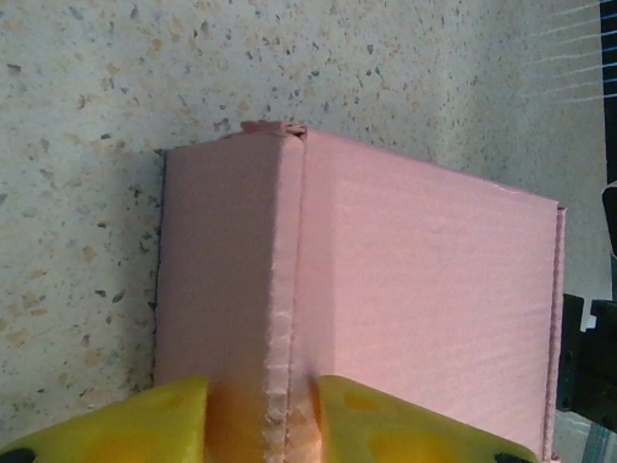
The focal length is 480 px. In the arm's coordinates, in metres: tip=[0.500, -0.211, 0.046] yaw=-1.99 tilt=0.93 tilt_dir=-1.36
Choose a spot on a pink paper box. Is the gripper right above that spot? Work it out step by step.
Pink paper box: pixel (321, 252)
Going straight down, the gripper lands at: (261, 401)
Error right in the image ~ 0.008 m
Error up in the image ~ 0.030 m
Image right, in the arm's axes = (cos(yaw), sin(yaw)) = (cos(-1.99), sin(-1.99)) = (-0.407, -0.913)
Image up, in the arm's axes = (-sin(yaw), cos(yaw)) = (0.913, -0.407)
Move = error right * image right + error up * image up = 0.008 * (-0.407, -0.913) + 0.030 * (0.913, -0.407) = (0.024, -0.020) m
Goal = tip + move = (0.500, -0.211) + (0.024, -0.020) = (0.524, -0.231) m
Length of the move = sqrt(0.024**2 + (-0.020)**2) = 0.031 m
Lined up (within 0.02 m)? 0.031 >= 0.02, so no
